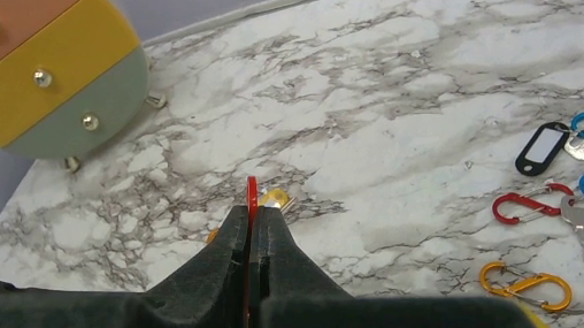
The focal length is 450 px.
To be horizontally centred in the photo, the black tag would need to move left.
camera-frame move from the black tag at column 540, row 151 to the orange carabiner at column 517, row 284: 4.2 cm left, 8.4 cm down and 4.7 cm back
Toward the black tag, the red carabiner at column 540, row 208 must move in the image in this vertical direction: up.
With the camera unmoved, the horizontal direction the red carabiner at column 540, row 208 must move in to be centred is left.
